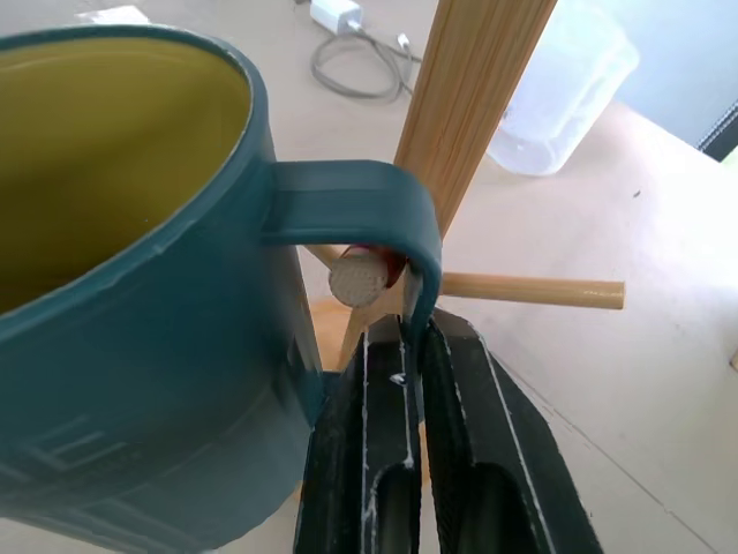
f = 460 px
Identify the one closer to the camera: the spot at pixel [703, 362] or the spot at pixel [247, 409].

The spot at pixel [247, 409] is closer.

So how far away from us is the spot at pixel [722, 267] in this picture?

About 15.5 in.

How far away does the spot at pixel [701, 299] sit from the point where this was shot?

Its depth is about 14.3 in.

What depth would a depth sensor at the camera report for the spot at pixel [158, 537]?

Roughly 3.7 in.

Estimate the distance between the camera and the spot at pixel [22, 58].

The depth is 3.3 in.

